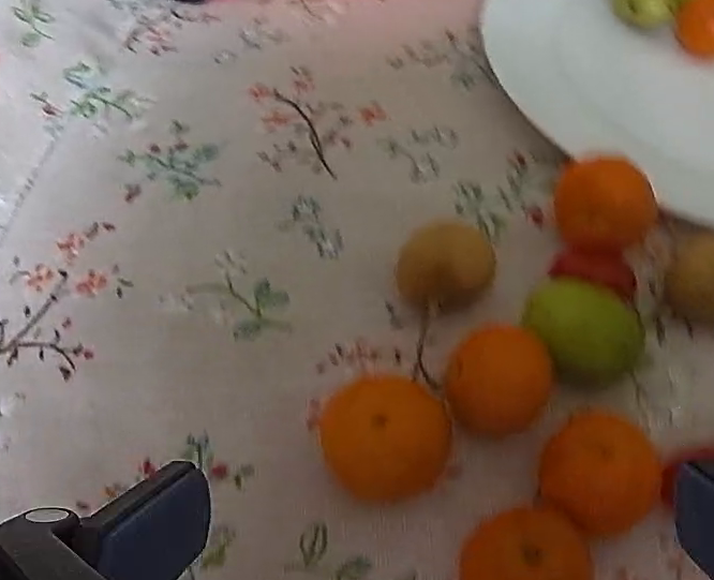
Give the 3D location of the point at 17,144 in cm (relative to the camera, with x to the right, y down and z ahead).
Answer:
(-13.3, -5.5, 28.8)

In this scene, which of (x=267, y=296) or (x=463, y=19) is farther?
(x=463, y=19)

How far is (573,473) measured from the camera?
0.190 metres

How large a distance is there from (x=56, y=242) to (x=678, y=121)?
236 millimetres

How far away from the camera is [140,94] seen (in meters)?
0.312

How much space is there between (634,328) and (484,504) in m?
0.065

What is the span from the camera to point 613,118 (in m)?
0.289

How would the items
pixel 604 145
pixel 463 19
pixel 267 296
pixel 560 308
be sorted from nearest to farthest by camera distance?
pixel 560 308 → pixel 267 296 → pixel 604 145 → pixel 463 19

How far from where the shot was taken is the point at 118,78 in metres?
0.321

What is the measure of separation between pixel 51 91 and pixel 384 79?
5.36 inches

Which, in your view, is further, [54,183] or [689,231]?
[54,183]

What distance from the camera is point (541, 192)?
0.892 ft

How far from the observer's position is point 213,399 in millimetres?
226

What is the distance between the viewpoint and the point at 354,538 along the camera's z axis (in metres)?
0.202

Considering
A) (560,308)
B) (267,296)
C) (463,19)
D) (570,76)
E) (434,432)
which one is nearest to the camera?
(434,432)

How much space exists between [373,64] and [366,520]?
0.189 m

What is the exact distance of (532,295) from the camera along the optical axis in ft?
0.738

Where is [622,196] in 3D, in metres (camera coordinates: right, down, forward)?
(0.081, -0.029, 0.235)

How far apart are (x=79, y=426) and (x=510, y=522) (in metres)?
0.125

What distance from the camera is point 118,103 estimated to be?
310 millimetres

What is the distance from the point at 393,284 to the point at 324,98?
94 millimetres

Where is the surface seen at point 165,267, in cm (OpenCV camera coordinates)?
(-6.2, -0.7, 25.4)

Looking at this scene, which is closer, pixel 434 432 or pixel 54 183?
pixel 434 432
